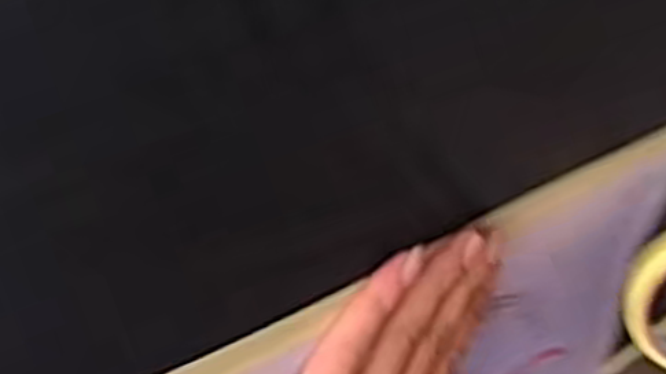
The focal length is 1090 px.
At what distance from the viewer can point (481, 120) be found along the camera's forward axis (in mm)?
422

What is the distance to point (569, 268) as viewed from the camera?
0.58 m

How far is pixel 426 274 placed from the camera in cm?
41.8

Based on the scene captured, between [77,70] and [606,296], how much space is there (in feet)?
1.11

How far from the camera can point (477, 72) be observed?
1.330ft

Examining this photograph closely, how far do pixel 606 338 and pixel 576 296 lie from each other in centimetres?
4.5

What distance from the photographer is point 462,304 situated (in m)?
0.44

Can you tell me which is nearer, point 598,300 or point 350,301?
point 350,301

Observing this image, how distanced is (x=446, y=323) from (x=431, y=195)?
0.175ft

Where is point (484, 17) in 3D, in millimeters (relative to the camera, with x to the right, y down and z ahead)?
(52, -58, 390)

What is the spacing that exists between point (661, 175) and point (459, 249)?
20.3 centimetres

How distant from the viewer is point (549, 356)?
59.9 cm

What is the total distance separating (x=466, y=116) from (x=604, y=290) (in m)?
0.23

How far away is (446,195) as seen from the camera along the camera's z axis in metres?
0.42

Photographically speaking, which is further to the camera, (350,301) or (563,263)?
(563,263)

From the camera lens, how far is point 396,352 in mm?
412

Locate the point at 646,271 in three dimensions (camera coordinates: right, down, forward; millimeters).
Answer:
(154, 42, 553)

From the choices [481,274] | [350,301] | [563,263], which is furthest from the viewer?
[563,263]

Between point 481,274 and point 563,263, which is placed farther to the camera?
point 563,263

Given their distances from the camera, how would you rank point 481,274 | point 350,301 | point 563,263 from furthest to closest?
1. point 563,263
2. point 481,274
3. point 350,301

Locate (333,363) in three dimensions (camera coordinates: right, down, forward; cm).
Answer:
(0.0, 6.4, 39.3)

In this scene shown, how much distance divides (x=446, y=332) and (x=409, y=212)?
0.174ft

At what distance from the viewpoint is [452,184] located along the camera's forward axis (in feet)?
1.40
